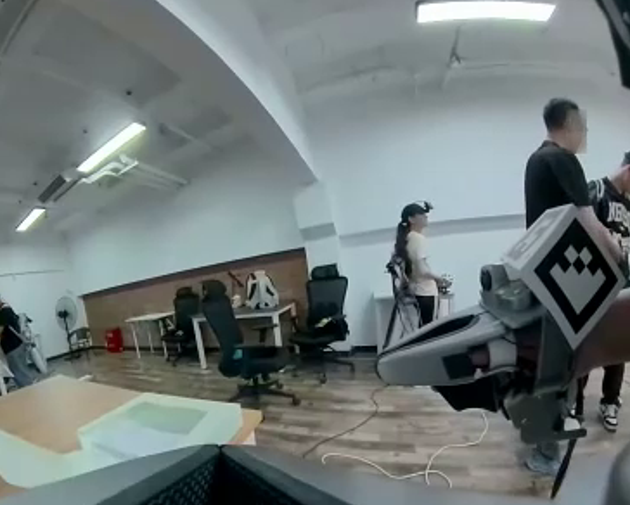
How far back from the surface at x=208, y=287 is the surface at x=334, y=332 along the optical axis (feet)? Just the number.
2.5

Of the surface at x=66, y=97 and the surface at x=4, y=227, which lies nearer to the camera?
surface at x=66, y=97

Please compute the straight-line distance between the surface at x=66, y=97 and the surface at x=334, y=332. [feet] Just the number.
13.3

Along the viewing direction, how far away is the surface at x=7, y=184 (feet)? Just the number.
8.2

